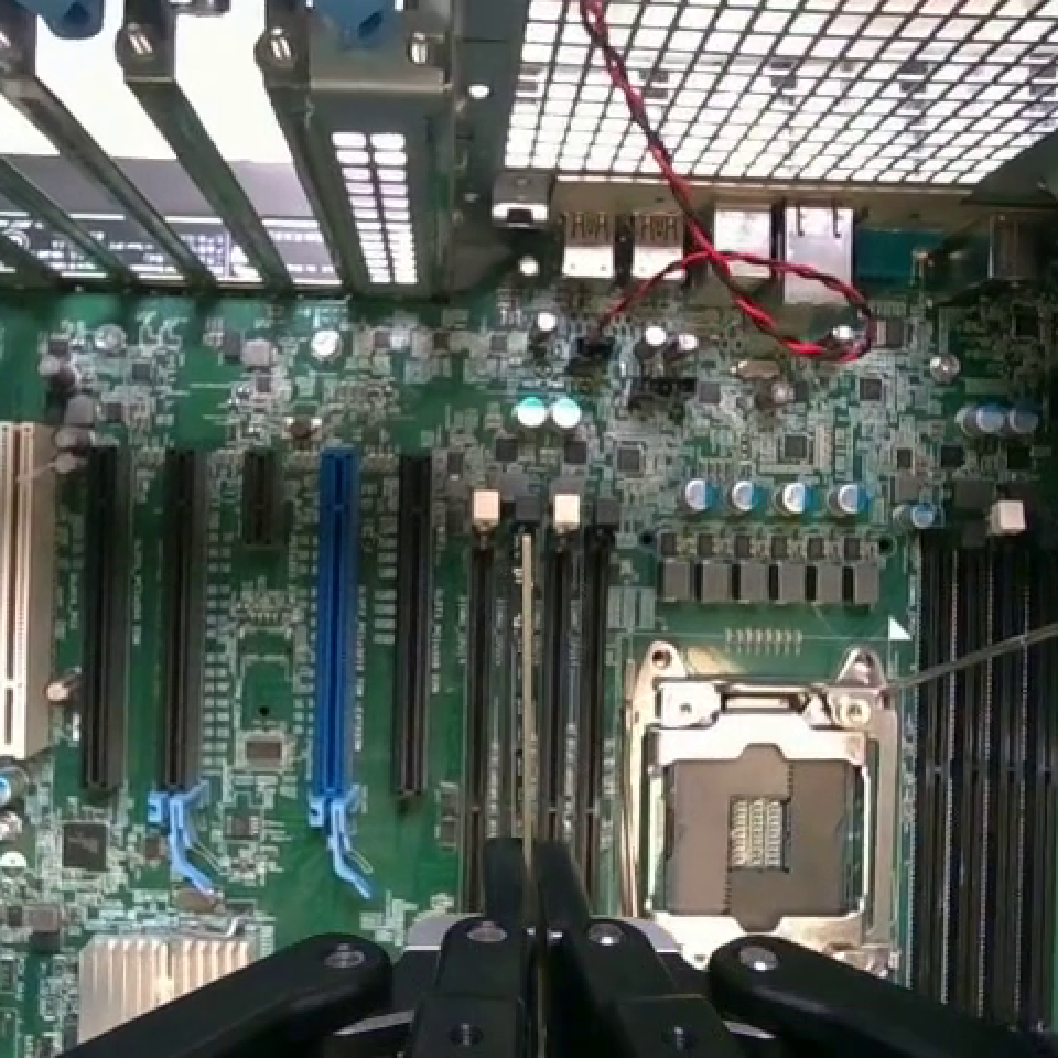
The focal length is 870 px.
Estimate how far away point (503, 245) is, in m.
0.233
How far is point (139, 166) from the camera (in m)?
0.161
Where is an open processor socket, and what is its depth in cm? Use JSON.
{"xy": [765, 805], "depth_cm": 23.6}
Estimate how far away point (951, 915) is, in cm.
23.6
